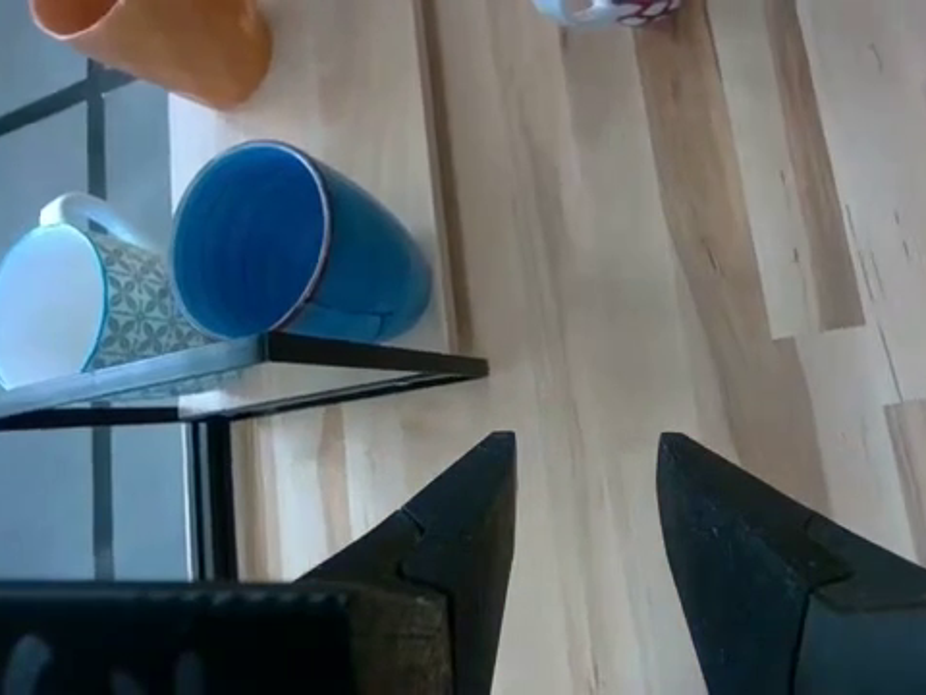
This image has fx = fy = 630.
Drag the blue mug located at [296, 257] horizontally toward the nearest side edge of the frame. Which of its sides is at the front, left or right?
Left
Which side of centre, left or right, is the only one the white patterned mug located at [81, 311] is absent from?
Right
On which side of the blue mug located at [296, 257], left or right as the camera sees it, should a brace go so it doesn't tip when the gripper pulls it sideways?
Right
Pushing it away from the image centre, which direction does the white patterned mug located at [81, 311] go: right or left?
Left
